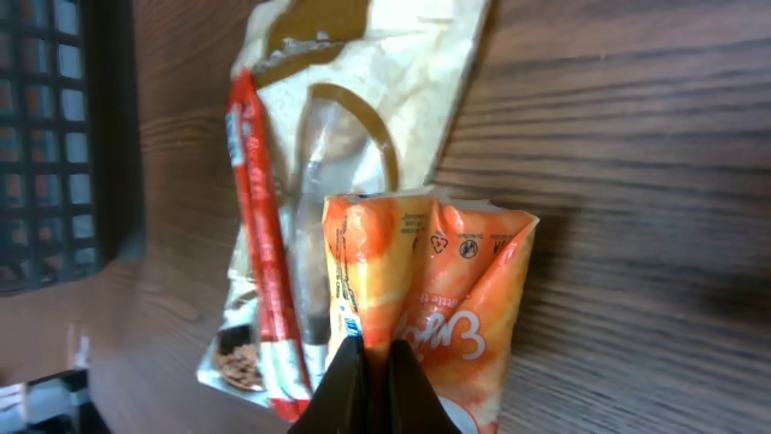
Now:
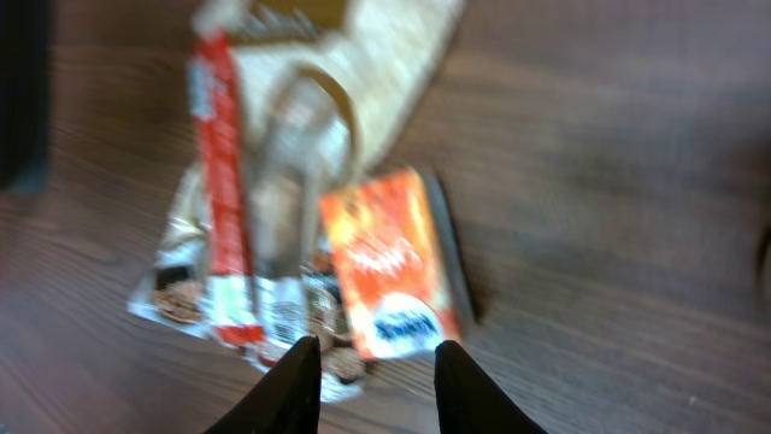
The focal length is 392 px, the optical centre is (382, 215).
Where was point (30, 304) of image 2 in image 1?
[146, 362]
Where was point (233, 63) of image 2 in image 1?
[259, 102]
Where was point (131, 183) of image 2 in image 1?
[204, 242]
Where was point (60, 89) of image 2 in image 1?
[147, 162]
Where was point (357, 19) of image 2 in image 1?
[377, 23]
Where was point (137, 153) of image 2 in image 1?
[206, 212]
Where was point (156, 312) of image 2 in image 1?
[222, 380]
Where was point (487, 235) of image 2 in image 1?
[590, 267]
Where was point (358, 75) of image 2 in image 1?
[385, 85]
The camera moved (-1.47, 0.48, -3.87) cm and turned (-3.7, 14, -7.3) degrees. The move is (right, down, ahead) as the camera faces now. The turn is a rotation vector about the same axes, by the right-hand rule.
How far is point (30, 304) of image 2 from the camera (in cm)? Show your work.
Match in image 1: (146, 362)
Lens distortion: small
With the camera's turn undone = (146, 362) rotated by (3.7, -14, 7.3) degrees = (-23, 318)
Parallax in x = -23 - 30 = -53 px
Pixels from centre = -23 - 382 = -405 px
Depth = (focal length * move right - pixels from centre * move ahead) / parallax = (392 * (-1.47) - (-405) * (-3.87)) / (-53) = (-576.24 - 1567.35) / (-53) = -2143.59 / (-53) = 40.4 cm
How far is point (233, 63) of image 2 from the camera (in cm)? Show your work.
Match in image 1: (259, 102)
Lens distortion: small
With the camera's turn undone = (259, 102) rotated by (3.7, -14, 7.3) degrees = (158, 36)
Parallax in x = 158 - 233 = -75 px
Pixels from centre = 158 - 382 = -224 px
Depth = (focal length * move right - pixels from centre * move ahead) / parallax = (392 * (-1.47) - (-224) * (-3.87)) / (-75) = (-576.24 - 866.88) / (-75) = -1443.12 / (-75) = 19.2 cm
